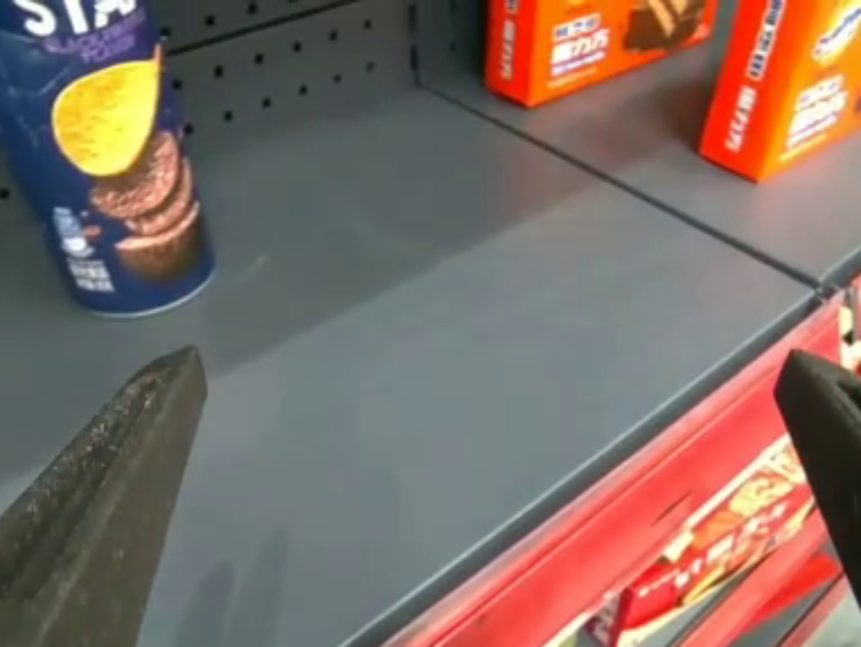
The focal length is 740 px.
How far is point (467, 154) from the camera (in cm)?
41.3
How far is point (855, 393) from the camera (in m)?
0.109
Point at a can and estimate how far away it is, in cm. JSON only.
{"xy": [59, 57], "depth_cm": 24.6}
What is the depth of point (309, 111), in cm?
42.5
